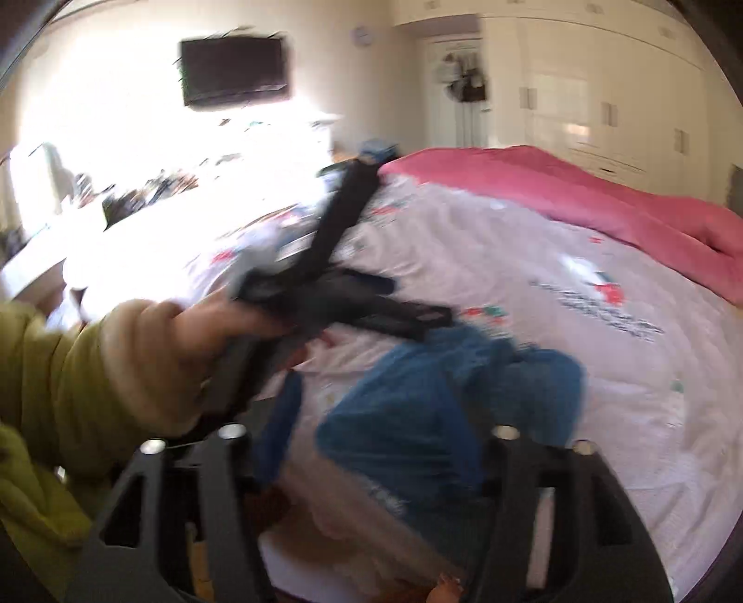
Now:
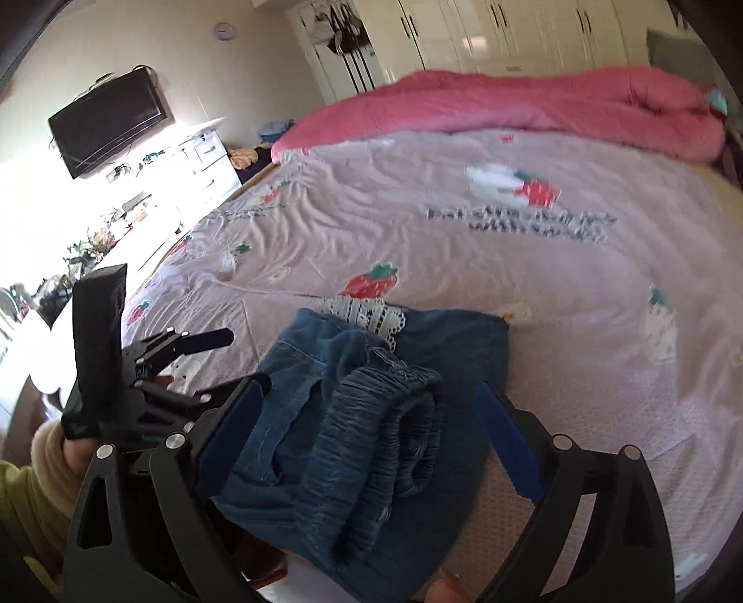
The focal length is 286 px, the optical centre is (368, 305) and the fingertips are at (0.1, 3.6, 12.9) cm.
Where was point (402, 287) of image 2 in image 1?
[509, 328]
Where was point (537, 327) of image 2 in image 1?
[596, 385]
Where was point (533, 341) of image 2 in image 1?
[593, 393]
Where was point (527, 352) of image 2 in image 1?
[589, 400]
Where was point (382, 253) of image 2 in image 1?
[493, 298]
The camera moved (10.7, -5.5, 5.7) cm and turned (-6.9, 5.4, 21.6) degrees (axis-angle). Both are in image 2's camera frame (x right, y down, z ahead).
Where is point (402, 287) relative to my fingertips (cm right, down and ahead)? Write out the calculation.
In image 1: (509, 328)
Lens distortion: too large to triangulate
Estimated depth ≈ 29.8 cm
Right of the camera = (x − centre x) × depth ÷ focal length = (402 − 368) × 29.8 ÷ 286 = 3.5 cm
Down from the camera = (y − centre y) × depth ÷ focal length = (287 − 305) × 29.8 ÷ 286 = -1.9 cm
From the fingertips = (right, down, depth) − fingertips = (3.5, -1.9, 29.8) − (0.1, 3.6, 12.9) = (3.4, -5.5, 16.9) cm
Between the fingers? no
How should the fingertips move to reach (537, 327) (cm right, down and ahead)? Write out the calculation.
In image 1: (596, 385)
Lens distortion: too large to triangulate
Estimated depth ≈ 20.6 cm
Right of the camera ≈ 14.0 cm
Down from the camera ≈ 1.8 cm
From the fingertips = (right, down, depth) − fingertips = (14.0, 1.8, 20.6) − (0.1, 3.6, 12.9) = (13.9, -1.8, 7.7) cm
Between the fingers? no
